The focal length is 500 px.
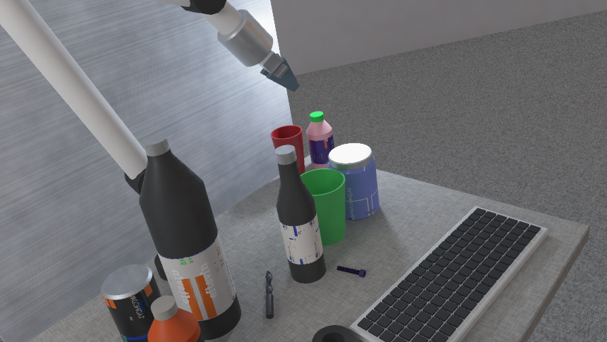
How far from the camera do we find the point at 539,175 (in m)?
2.190

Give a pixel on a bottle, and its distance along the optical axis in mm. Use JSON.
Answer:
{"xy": [319, 140], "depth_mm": 1106}

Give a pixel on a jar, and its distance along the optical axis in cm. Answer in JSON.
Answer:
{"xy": [357, 179], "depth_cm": 90.1}

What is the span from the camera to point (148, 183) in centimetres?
64.0

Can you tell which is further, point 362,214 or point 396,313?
point 362,214

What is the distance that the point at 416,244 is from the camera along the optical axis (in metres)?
0.862

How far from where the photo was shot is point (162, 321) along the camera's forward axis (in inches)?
24.13

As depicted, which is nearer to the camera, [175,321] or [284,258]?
[175,321]

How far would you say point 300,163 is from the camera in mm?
1094

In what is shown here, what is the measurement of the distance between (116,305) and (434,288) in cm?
45.7

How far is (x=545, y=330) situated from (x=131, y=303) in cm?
126.5

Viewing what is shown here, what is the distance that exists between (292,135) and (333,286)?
1.356 feet

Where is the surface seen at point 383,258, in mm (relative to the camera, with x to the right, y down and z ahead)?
(135, 147, 843)

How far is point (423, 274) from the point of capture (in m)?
0.775

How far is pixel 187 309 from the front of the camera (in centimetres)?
71.9

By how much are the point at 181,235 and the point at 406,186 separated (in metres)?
0.526

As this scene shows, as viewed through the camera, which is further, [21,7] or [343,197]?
[343,197]

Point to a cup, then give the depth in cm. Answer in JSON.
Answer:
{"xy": [328, 202], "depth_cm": 84.3}

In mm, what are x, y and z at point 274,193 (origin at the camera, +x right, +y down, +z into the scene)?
(-64, 49, 1084)

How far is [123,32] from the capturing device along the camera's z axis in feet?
2.871
